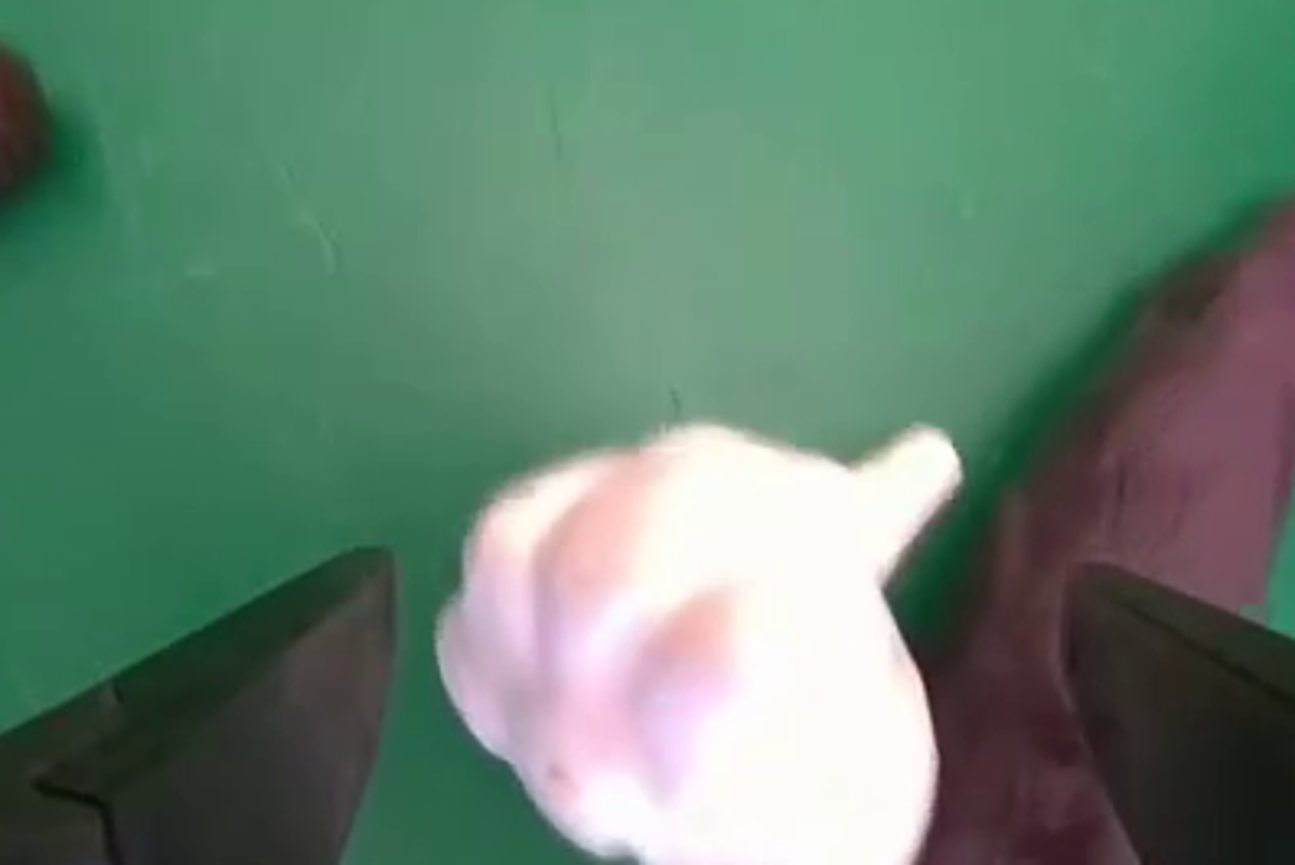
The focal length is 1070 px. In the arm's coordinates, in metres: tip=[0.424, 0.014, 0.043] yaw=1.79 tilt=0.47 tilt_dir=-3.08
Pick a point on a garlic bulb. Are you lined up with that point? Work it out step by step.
Garlic bulb: at (699, 677)
Spot straight below the gripper: (748, 595)
Gap right in the image ≈ -0.007 m
Gap up in the image ≈ -0.007 m
Image right, in the arm's axes = (cos(yaw), sin(yaw)) = (cos(1.79), sin(1.79)) = (-0.217, 0.976)
Image up, in the arm's axes = (-sin(yaw), cos(yaw)) = (-0.976, -0.217)
Move = gap right · image right + gap up · image up = -0.007 · (-0.217, 0.976) + (-0.007) · (-0.976, -0.217) = (0.008, -0.005) m
New position = tip + move = (0.424, 0.014) + (0.008, -0.005) = (0.432, 0.009) m
Length of the move = √(0.008² + (-0.005)²) = 0.009 m
Lined up (within 0.02 m)? 0.009 < 0.02, so yes
